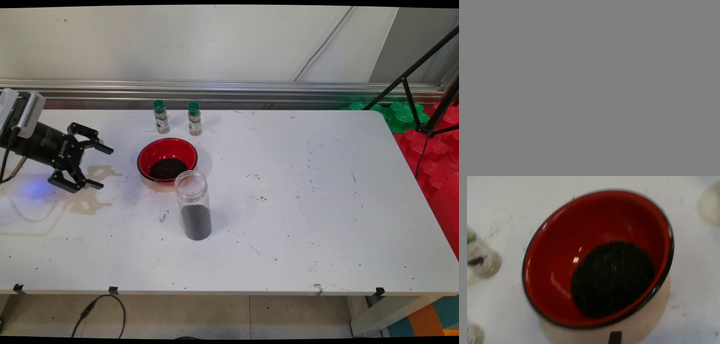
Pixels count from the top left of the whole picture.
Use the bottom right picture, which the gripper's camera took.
Edge to edge, how wide is the bowl at (598,260)? Write numbers in words.
Answer: sixteen centimetres
the depth at the bowl at (598,260)? Write numbers in words.
Answer: thirty-six centimetres
